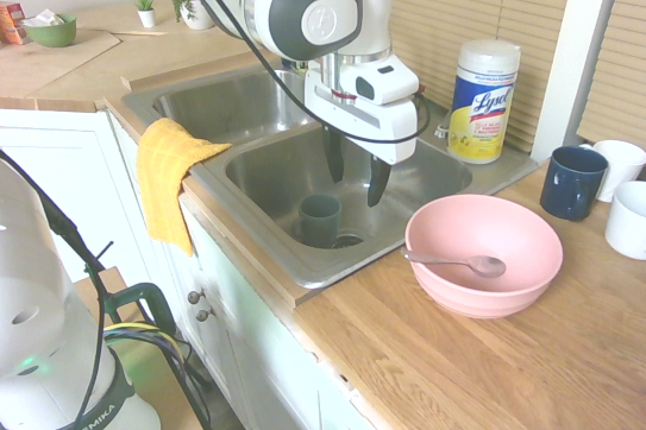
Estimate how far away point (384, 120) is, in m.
0.543
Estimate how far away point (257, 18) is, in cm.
46.3
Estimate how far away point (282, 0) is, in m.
0.439
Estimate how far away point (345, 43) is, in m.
0.498
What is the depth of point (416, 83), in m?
0.549
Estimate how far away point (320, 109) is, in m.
0.661
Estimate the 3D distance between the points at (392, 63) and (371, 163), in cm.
13.2
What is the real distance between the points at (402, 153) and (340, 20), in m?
0.172
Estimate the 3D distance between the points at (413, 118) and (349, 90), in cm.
8.3
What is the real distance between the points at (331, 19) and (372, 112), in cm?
13.4
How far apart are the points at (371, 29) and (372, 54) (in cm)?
2.7
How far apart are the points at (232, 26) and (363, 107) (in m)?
0.176
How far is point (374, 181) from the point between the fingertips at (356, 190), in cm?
7.3
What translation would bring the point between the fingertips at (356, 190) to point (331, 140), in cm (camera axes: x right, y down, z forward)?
-3.6, -7.2, -1.8
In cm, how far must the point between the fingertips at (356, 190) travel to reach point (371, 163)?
8.9
